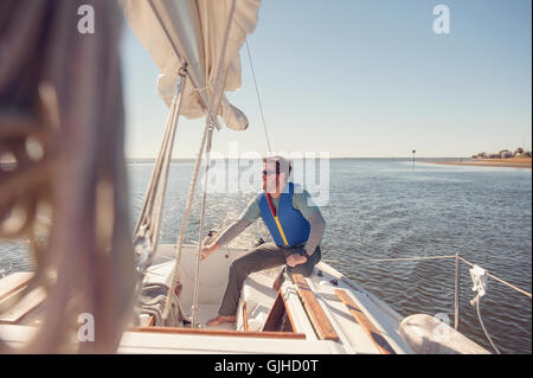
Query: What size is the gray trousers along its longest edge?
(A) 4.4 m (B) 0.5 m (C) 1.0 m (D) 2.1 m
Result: C
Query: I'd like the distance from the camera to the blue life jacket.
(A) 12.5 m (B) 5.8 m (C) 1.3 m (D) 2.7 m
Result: D
